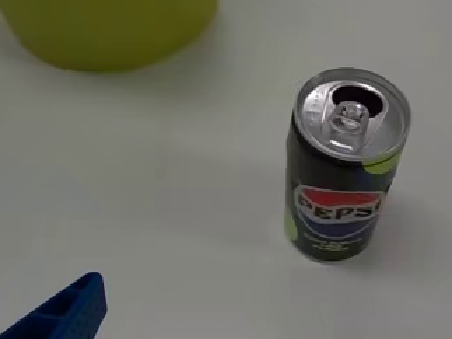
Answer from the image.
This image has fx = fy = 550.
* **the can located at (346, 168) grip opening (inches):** 1.9
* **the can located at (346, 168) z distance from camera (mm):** 230
